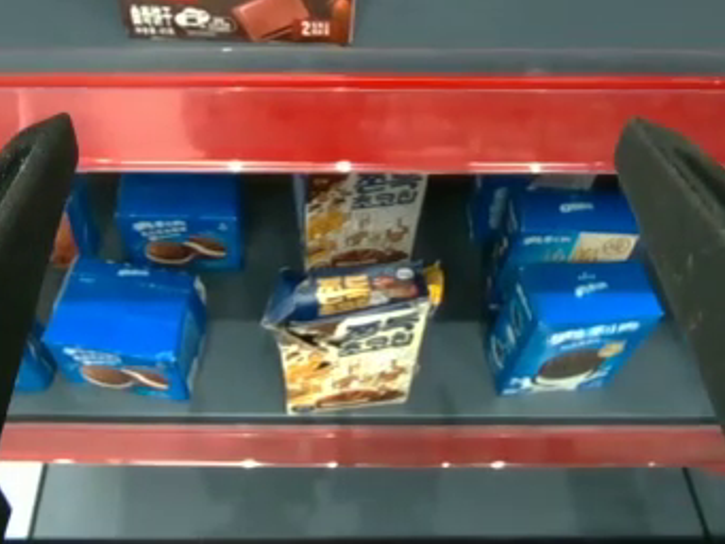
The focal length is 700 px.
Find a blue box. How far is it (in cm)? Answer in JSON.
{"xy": [124, 338], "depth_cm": 55.5}
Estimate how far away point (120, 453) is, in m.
0.608
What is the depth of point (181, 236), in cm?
64.0
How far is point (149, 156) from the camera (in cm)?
27.5
